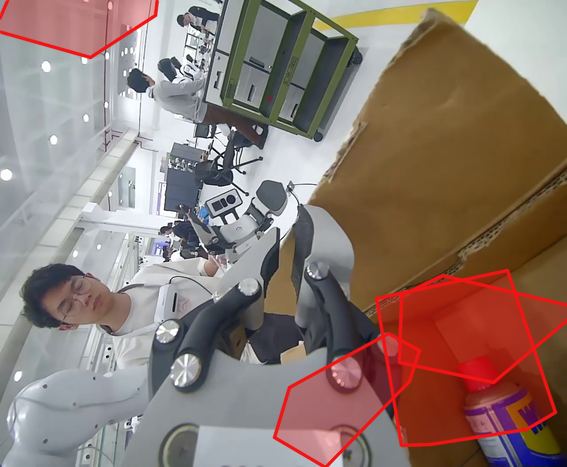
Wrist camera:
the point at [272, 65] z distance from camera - 1.45 meters.
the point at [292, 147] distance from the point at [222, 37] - 1.00 meters.
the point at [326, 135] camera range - 1.56 meters.
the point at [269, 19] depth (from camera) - 1.26 meters.
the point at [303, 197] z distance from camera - 1.80 meters.
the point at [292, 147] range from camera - 2.05 meters.
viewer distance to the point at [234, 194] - 0.41 meters.
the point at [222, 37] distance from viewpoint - 1.37 meters.
